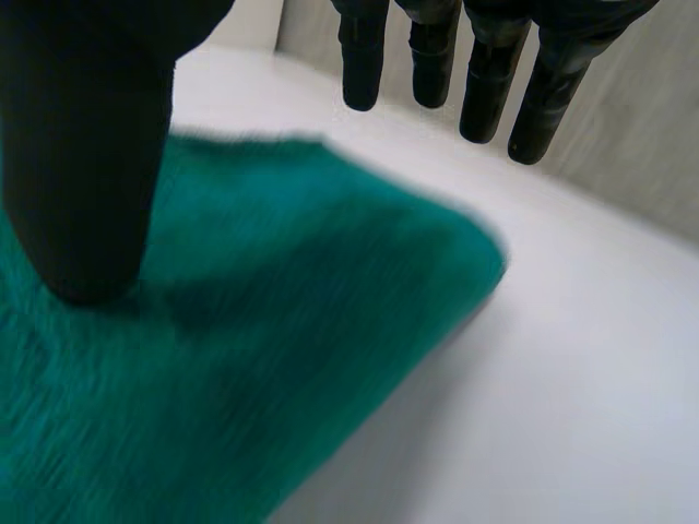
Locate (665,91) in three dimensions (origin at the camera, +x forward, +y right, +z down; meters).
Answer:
(0.483, 0.363, -0.190)

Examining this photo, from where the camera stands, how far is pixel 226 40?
73.9cm

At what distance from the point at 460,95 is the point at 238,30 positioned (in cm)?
40.6

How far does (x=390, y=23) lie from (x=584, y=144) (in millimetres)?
350

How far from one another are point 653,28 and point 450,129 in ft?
0.860

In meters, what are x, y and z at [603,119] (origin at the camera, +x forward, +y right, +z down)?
(0.525, 0.317, -0.171)

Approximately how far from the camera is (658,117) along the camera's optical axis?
1.613ft

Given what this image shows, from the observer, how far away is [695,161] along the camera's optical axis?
479 millimetres

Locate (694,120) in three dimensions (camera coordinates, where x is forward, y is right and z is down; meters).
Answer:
(0.472, 0.386, -0.153)

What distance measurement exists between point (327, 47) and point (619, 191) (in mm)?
526

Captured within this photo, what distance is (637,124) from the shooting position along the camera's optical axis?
505 mm

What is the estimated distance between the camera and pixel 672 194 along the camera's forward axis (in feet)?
1.634

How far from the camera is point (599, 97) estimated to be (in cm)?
52.3

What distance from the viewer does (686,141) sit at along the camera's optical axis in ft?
1.575

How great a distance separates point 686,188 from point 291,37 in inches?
26.63

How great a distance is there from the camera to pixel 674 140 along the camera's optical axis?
1.598 ft

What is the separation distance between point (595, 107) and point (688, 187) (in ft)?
0.459

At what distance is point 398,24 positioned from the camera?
0.666 meters
